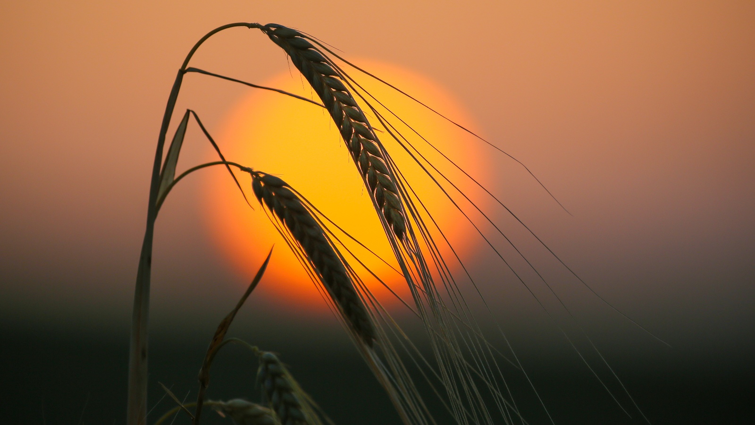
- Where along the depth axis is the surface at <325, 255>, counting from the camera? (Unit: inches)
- Approx. 7.3 inches.
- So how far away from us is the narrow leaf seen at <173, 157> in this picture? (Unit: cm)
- Approx. 20.9 centimeters.
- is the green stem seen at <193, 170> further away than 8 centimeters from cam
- Yes.
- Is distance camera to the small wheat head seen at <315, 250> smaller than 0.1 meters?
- No.
